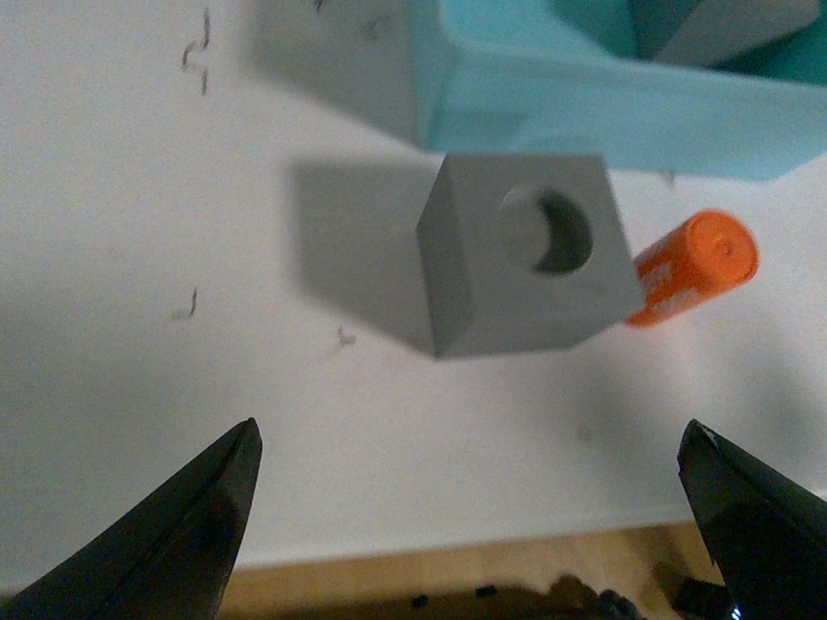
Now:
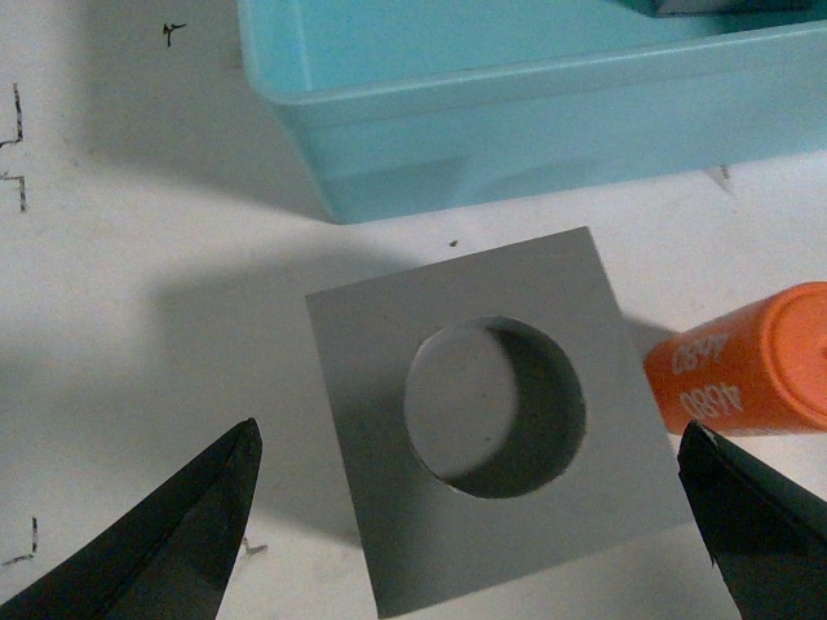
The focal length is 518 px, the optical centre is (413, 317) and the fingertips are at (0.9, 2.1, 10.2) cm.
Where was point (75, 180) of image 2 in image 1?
[243, 81]
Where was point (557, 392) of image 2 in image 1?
[571, 241]
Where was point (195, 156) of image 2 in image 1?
[330, 84]
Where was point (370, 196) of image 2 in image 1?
[459, 130]
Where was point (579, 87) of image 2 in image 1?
[609, 82]
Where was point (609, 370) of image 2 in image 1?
[608, 224]
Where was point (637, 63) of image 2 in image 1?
[646, 76]
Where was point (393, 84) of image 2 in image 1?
[516, 48]
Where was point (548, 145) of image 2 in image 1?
[578, 119]
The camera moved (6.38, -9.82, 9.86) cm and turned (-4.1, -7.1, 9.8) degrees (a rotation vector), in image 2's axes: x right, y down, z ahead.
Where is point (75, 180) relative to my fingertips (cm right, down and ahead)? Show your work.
In image 1: (243, 81)
Lens distortion: small
With the camera's turn undone = (243, 81) rotated by (4.1, 7.1, -9.8) degrees = (267, 72)
Parallax in x = 267 - 75 = 192 px
Pixels from centre = 267 - 413 = -146 px
Depth = (focal length · move right - pixels from centre · move ahead) / parallax = (518 · 6.38 - (-146) · 9.86) / 192 = (3304.84 - (-1439.56)) / 192 = 4744.4 / 192 = 24.7 cm
Right of the camera ≈ -16.3 cm
Down from the camera ≈ -6.7 cm
Offset = (right, down, depth) - fingertips = (-16.3, -6.7, 24.7) - (0.9, 2.1, 10.2) = (-17.2, -8.8, 14.5) cm
If I closed now, would that point be between the fingertips? no
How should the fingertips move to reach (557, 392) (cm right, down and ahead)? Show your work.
In image 1: (571, 241)
Lens distortion: small
With the camera's turn undone = (571, 241) rotated by (4.1, 7.1, -9.8) degrees = (627, 165)
Parallax in y = 165 - 392 = -227 px
Pixels from centre = 165 - 317 = -152 px
Depth = (focal length · move down - pixels from centre · move ahead) / parallax = (518 · (-9.82) - (-152) · 9.86) / (-227) = (-5086.76 - (-1498.72)) / (-227) = -3588.04 / (-227) = 15.8 cm
Right of the camera = (x - centre x) · depth / focal length = (557 - 413) · 15.8 / 518 = 4.4 cm
Down from the camera = (y - centre y) · depth / focal length = (392 - 317) · 15.8 / 518 = 2.3 cm
Offset = (right, down, depth) - fingertips = (4.4, 2.3, 15.8) - (0.9, 2.1, 10.2) = (3.5, 0.2, 5.6) cm
If I closed now, would that point be between the fingertips? no
